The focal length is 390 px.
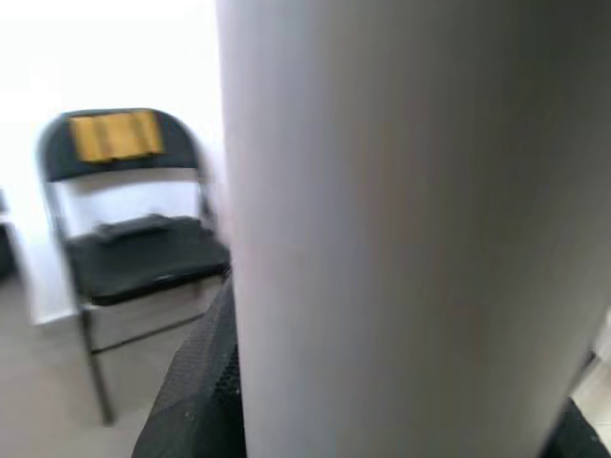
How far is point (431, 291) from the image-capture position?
59 mm

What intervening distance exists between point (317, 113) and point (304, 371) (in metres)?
0.045

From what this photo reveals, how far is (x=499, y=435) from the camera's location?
0.068 m

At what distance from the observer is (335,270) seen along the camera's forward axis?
61 millimetres

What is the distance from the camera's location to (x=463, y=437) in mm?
68

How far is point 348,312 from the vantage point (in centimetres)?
6.2

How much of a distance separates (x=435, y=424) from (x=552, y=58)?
6.0cm

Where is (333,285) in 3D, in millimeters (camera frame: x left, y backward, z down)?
(-4, -62, 9)

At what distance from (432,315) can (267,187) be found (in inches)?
1.31

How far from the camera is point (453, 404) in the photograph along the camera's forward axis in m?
0.066

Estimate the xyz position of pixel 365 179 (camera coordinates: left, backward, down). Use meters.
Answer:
(-0.008, -0.056, -0.007)

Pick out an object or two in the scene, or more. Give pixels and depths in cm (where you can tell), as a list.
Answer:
- leg (411,229): 5.6 cm
- chair (134,239)

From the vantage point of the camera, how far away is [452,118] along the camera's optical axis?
0.168ft

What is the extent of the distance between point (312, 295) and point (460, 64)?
40mm

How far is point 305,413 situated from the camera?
0.237 ft
